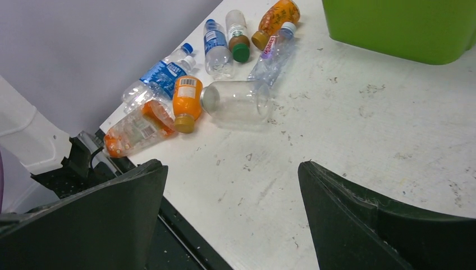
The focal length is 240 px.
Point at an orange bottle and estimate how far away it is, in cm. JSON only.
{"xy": [189, 86], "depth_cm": 51.1}
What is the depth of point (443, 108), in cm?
33.4
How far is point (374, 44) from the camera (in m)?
0.426
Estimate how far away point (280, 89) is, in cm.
48.1
